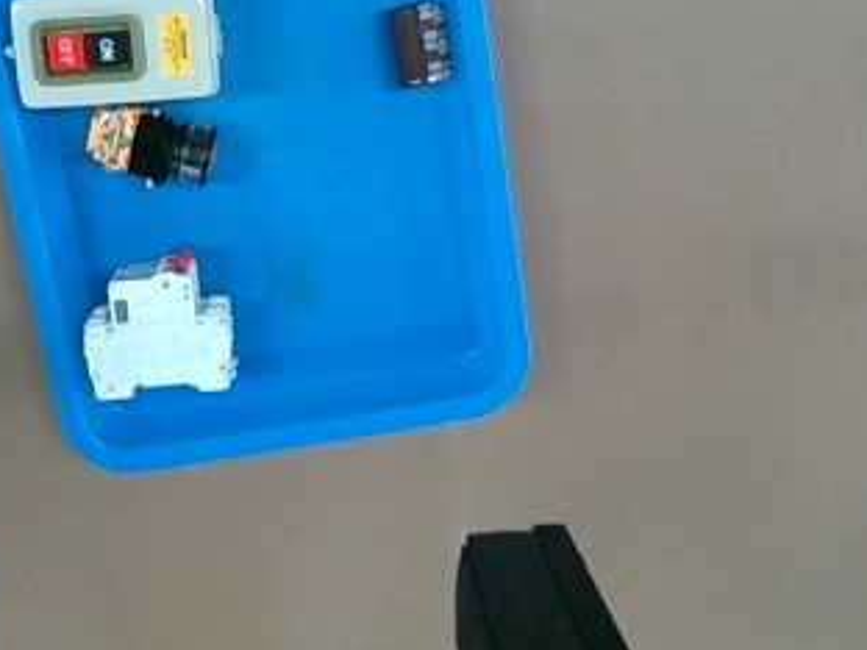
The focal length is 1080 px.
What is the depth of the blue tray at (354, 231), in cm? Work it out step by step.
Actual span ~ 26.0 cm
Edge pixels: (7, 182), (495, 100)
Apparent span = sqrt((495 - 7)**2 + (182 - 100)**2) = 495 px
Depth = focal length * actual span / apparent span = 1080 * 26.0 / 495 = 56.7 cm
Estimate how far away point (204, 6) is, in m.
0.531
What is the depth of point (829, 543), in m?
0.648
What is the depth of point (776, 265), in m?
0.611
